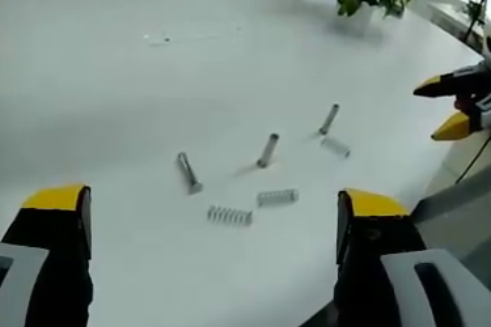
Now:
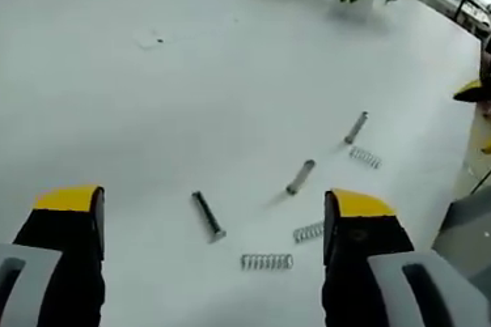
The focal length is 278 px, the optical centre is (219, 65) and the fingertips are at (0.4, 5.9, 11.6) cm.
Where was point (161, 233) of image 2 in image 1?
[148, 183]
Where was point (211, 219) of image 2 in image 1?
[191, 174]
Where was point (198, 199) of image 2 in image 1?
[182, 159]
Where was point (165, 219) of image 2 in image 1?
[153, 172]
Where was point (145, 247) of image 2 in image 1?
[134, 193]
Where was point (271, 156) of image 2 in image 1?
[249, 135]
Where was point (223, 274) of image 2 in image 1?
[193, 220]
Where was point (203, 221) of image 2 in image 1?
[184, 176]
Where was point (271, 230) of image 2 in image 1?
[238, 192]
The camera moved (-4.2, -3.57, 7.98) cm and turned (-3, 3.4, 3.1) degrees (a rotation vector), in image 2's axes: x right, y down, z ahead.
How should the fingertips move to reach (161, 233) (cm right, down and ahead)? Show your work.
Same point in image 1: (148, 183)
Lens distortion: too large to triangulate
Depth by eye: about 24.2 cm
Right of the camera: about -5.9 cm
Down from the camera: about 17.1 cm
From the fingertips = (right, down, depth) - fingertips = (-5.9, 17.1, 24.2) - (0.4, 5.9, 11.6) = (-6.3, 11.2, 12.6) cm
Would closing now pinch that exact spot? no
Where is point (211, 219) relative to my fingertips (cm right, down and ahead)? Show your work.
Same point in image 1: (191, 174)
Lens distortion: too large to triangulate
Depth by eye: about 25.8 cm
Right of the camera: about -0.8 cm
Down from the camera: about 16.0 cm
From the fingertips = (right, down, depth) - fingertips = (-0.8, 16.0, 25.8) - (0.4, 5.9, 11.6) = (-1.2, 10.1, 14.2) cm
Would closing now pinch that exact spot? no
